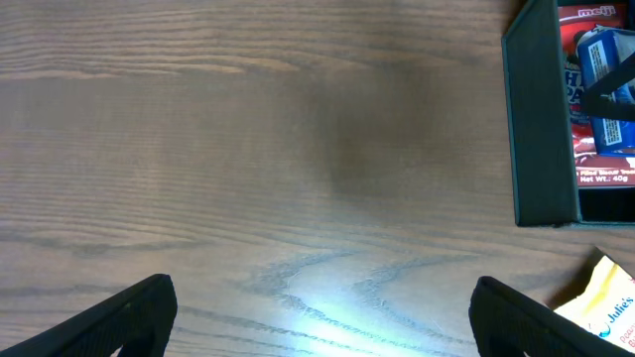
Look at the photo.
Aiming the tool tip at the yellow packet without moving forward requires 21.8 cm to the right and 12.8 cm down.
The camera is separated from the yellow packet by 24.7 cm.
